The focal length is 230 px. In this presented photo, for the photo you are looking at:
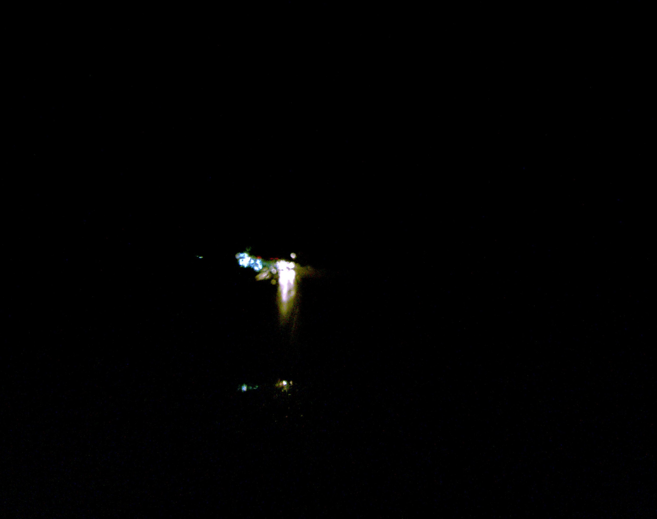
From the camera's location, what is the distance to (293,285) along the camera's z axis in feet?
52.3

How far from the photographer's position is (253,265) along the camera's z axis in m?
47.0

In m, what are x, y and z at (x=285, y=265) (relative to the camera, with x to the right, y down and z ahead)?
(-6.47, 0.55, 33.40)

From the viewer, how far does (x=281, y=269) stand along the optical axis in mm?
34598

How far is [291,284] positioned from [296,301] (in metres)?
7.06

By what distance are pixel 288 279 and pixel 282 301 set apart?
11.4m

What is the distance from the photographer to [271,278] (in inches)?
835

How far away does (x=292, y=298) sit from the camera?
408 inches

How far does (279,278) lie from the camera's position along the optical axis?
2173 centimetres

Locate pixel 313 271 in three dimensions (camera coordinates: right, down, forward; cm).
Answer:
(-215, 119, 3005)

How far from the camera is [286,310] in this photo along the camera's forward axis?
8058 mm

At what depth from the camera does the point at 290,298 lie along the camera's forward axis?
10.3 m

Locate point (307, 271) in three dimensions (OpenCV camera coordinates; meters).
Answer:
(-2.93, 1.22, 30.31)

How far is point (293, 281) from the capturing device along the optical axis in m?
18.7
